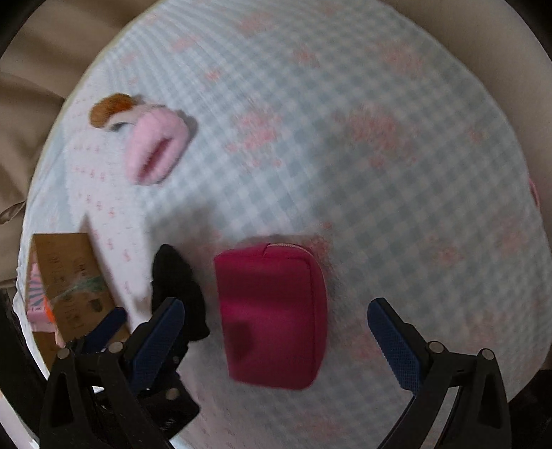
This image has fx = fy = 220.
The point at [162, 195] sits 0.191 m from the camera.
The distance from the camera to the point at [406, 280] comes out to 0.133 m.
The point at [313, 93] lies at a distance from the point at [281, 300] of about 0.158 m.
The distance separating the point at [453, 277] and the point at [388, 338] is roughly 0.098 m.
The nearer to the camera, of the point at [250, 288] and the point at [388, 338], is the point at [388, 338].
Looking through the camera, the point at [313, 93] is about 0.155 m away.
